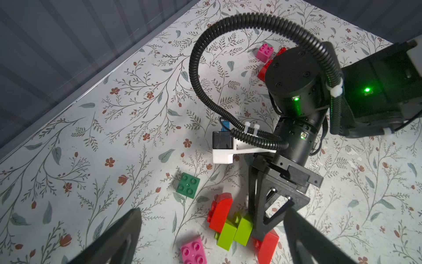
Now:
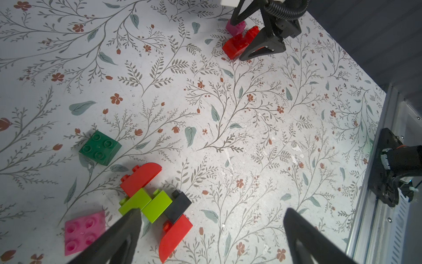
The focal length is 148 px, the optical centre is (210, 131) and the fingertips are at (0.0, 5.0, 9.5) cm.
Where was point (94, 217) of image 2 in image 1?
[197, 241]
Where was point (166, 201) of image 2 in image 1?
[248, 226]
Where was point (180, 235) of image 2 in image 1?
[271, 248]
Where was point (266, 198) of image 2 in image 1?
[332, 207]
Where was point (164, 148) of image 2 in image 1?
[231, 176]
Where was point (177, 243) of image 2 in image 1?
[271, 255]
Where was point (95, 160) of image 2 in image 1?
[186, 195]
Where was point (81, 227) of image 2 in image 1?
[191, 250]
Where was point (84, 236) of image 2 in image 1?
[195, 257]
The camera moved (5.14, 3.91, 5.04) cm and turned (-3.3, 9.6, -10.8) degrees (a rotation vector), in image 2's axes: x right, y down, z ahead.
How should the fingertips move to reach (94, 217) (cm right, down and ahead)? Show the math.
Match in image 1: (197, 241)
Lens distortion: small
Without the rotation = (197, 241) rotated by (3.3, -9.6, 10.8) degrees = (153, 226)
Shift in x = 153 - 94 = 59 px
Pixels from centre = 153 - 210 = -57 px
Depth = (focal length * move right - pixels from centre * move ahead) / shift = (148 * 5.14 - (-57) * 5.04) / 59 = (760.72 - (-287.28)) / 59 = 1048 / 59 = 17.8 cm
Right of the camera ≈ -14.0 cm
Down from the camera ≈ 9.8 cm
Offset = (right, down, depth) - fingertips = (-14.0, 9.8, 17.8) - (0.0, 5.0, 9.5) = (-14.0, 4.8, 8.3) cm
Between the fingers? no
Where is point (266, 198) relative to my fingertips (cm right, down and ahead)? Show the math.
Match in image 1: (332, 207)
Lens distortion: small, but non-square pixels can throw off triangulation
Depth ≈ 25.7 cm
Right of the camera ≈ 9.7 cm
Down from the camera ≈ 10.9 cm
Offset = (right, down, depth) - fingertips = (9.7, 10.9, 25.7) - (0.0, 5.0, 9.5) = (9.7, 5.9, 16.2) cm
Between the fingers? no
